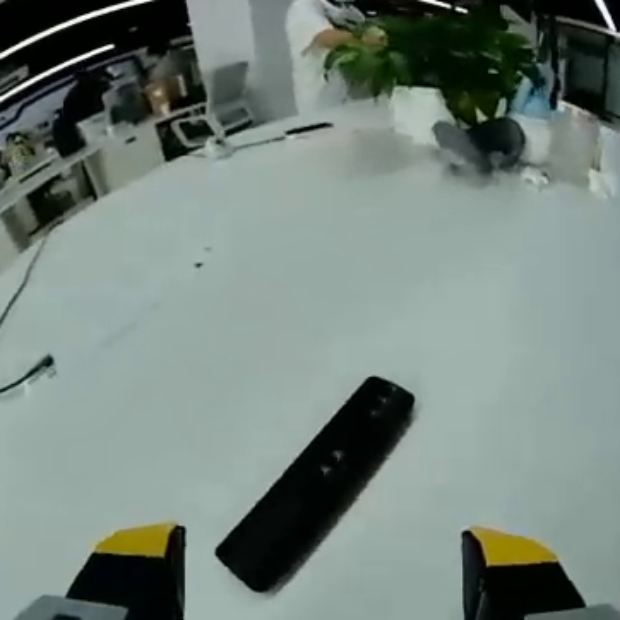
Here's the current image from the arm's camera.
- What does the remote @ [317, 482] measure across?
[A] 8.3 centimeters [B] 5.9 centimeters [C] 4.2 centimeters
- [C] 4.2 centimeters
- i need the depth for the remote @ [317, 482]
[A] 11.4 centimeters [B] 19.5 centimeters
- [B] 19.5 centimeters
